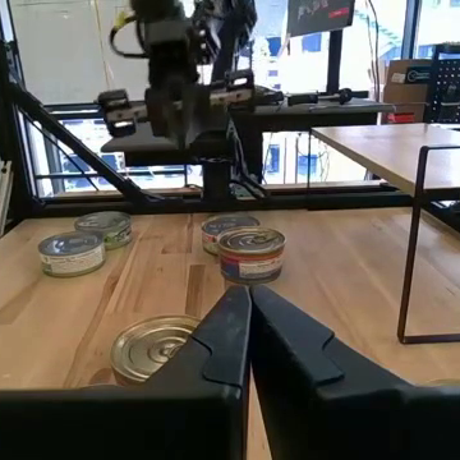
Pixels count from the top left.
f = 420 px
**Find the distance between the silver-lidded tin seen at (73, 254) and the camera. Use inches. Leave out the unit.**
20.8

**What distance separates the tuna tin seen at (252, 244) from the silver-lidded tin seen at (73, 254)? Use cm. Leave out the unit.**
22.7

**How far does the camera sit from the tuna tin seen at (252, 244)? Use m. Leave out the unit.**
0.500

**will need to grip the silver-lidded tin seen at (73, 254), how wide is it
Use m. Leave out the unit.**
0.079

